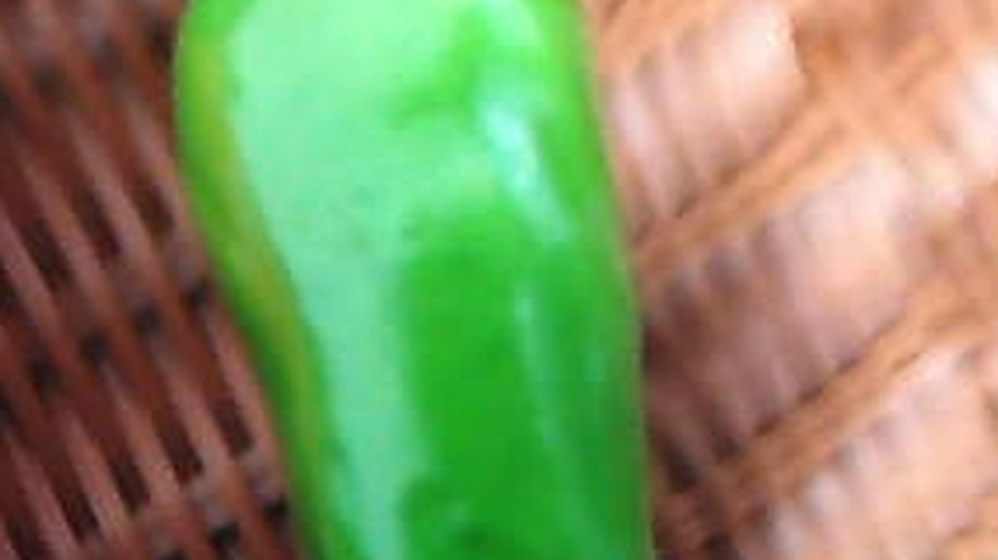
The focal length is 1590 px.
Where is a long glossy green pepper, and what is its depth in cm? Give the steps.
Pixel: (397, 173)
Opposite edges: (287, 470), (638, 407)
Span in the image = sqrt((638 - 287)^2 + (470 - 407)^2) = 357 px
Real span ≈ 2.6 cm
Distance = focal length * real span / span in the image = 1590 * 2.6 / 357 = 11.6 cm
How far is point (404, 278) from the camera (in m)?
0.11
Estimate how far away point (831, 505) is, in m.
0.16
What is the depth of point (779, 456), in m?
0.16
